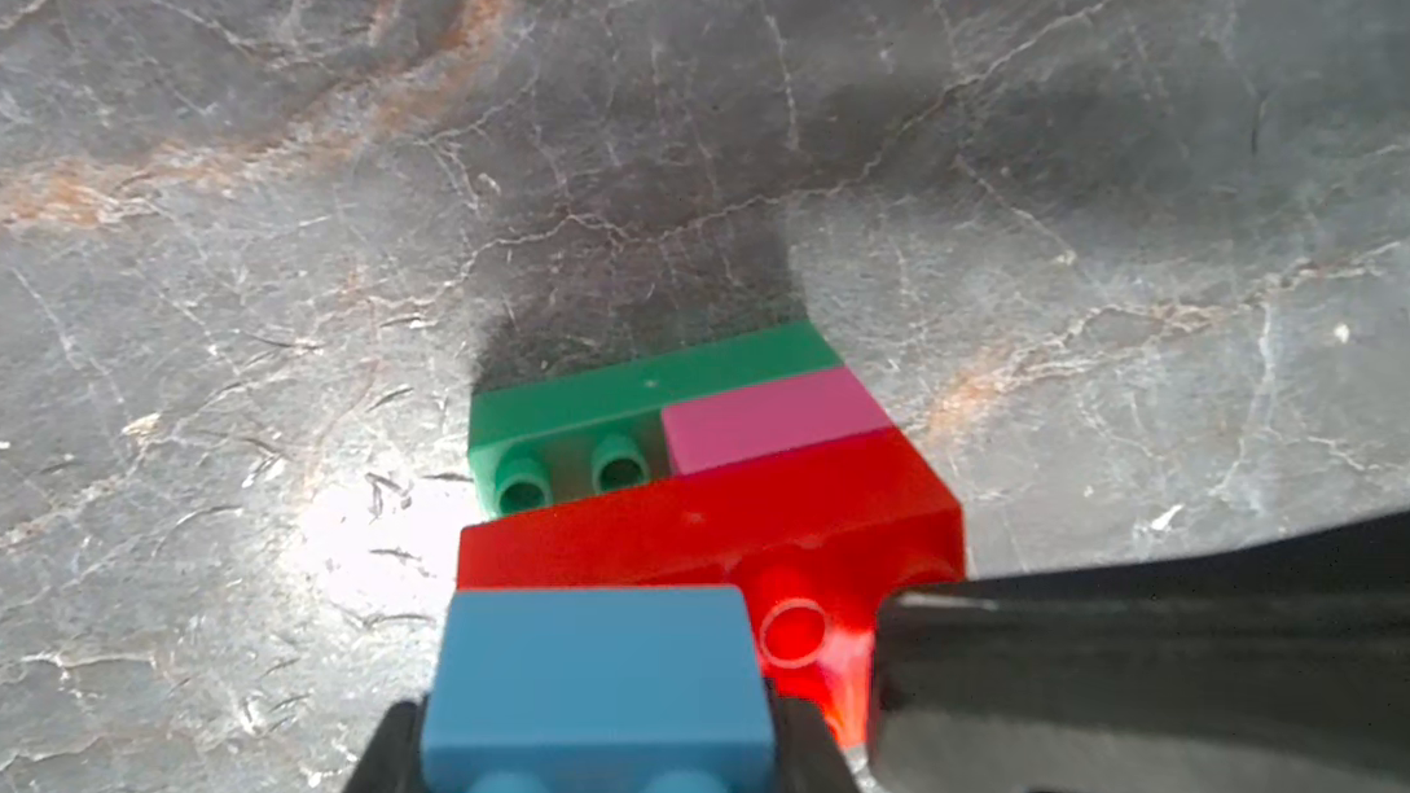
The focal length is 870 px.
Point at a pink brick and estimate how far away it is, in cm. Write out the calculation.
Location: (736, 426)
Endpoints: (667, 442), (869, 396)
Apparent span = √((869 - 667)² + (442 - 396)²) = 207 px
True span ≈ 3.3 cm
Depth = focal length × true span / apparent span = 870 × 3.3 / 207 = 13.9 cm
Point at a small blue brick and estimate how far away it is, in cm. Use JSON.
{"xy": [597, 728], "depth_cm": 8.0}
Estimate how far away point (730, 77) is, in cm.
14.4
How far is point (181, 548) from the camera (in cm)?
15.9
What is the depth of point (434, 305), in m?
0.150
